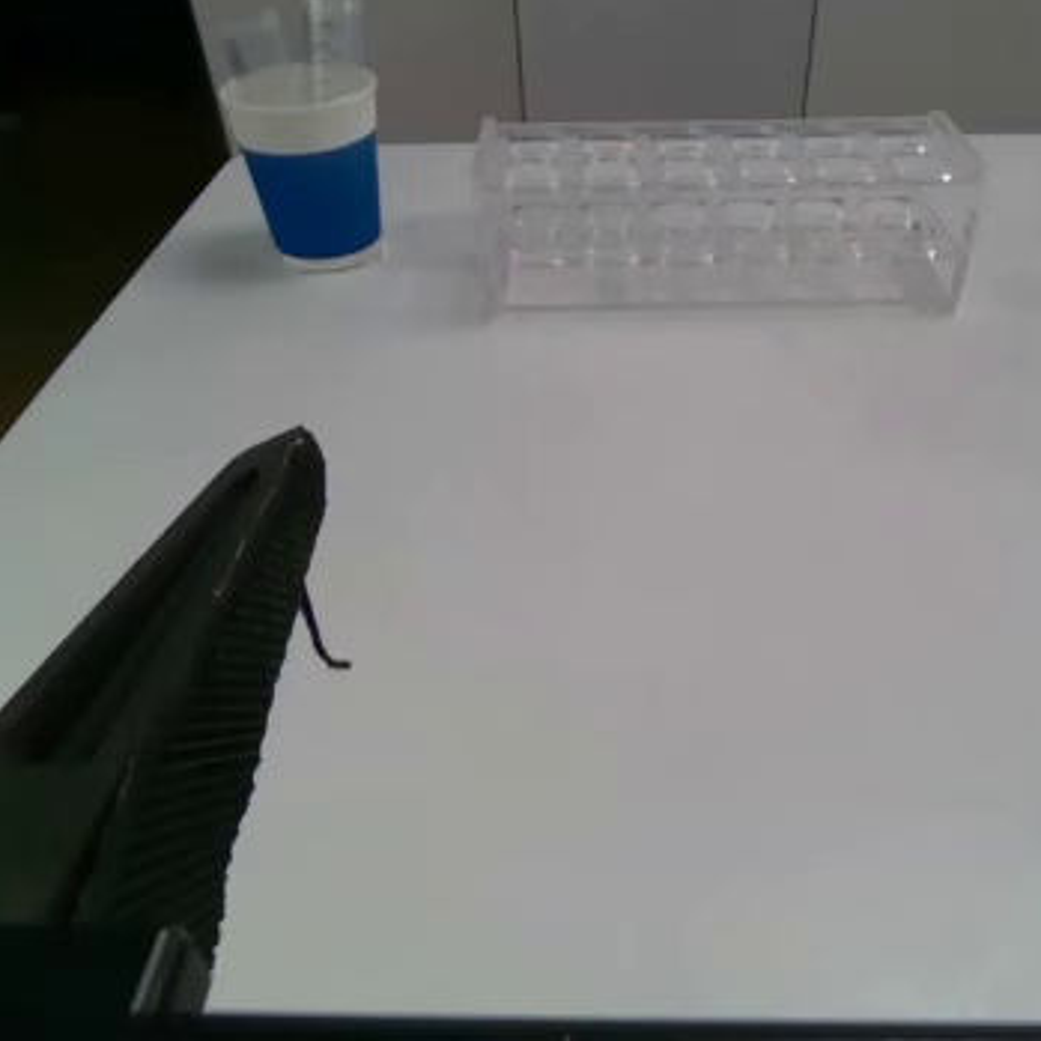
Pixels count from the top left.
**What's the physical length of the blue-banded paper cup? [m] Leave out the unit.**
0.101

**will need to grip the blue-banded paper cup, how wide is it
[m] Leave out the unit.**
0.063

